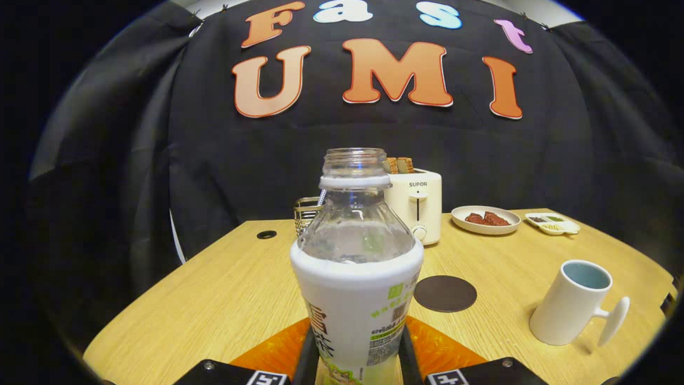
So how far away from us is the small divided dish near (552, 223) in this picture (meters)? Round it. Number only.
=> 0.37
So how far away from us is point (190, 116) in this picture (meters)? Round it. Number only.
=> 0.64
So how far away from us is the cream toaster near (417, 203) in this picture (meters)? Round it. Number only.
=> 0.38
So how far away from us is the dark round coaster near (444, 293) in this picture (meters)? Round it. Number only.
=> 0.24
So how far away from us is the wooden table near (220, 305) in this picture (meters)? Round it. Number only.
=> 0.24
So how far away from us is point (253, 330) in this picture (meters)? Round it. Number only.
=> 0.20
